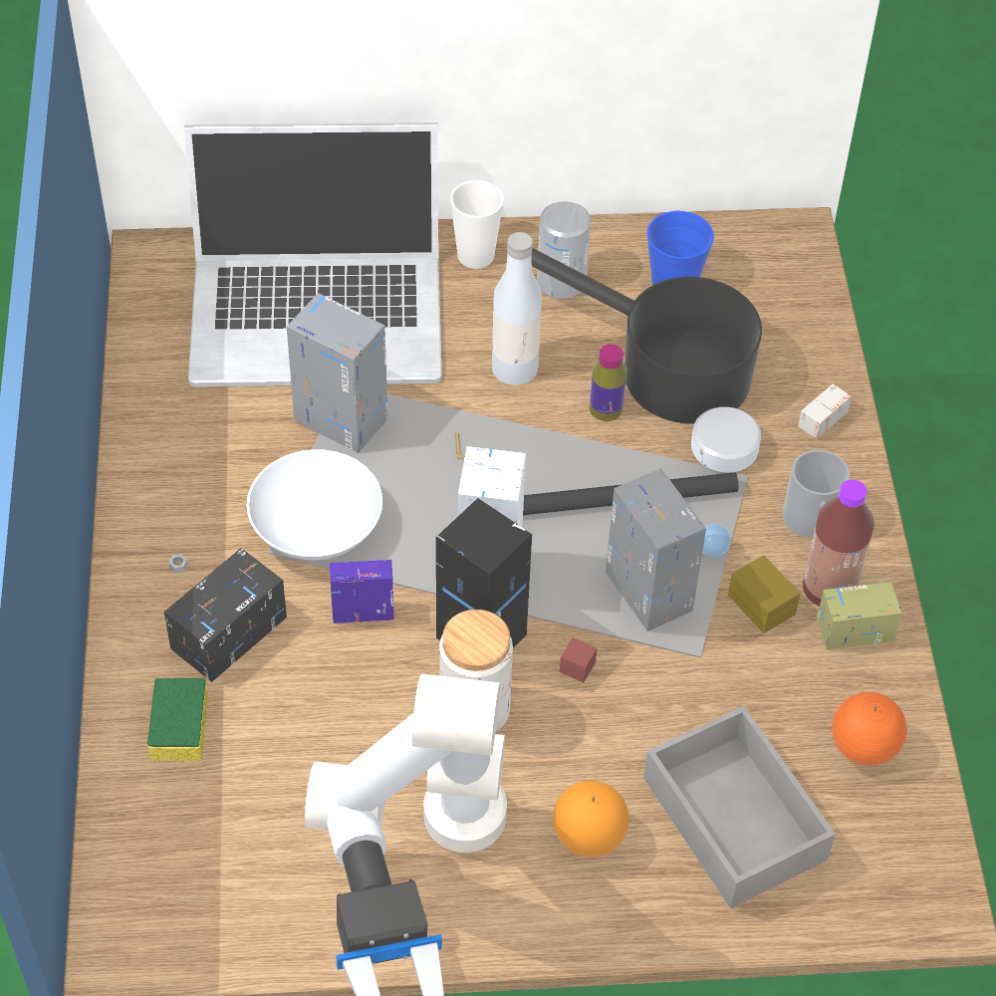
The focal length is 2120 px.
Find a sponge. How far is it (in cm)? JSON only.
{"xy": [177, 719], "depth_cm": 236.7}
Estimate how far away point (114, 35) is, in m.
2.63
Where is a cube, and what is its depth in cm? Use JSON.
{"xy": [578, 659], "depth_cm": 243.4}
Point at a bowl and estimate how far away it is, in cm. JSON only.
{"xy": [314, 504], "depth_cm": 259.6}
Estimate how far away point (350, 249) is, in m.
2.84
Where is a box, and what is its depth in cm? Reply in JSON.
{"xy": [362, 591], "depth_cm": 244.9}
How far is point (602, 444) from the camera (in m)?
2.67
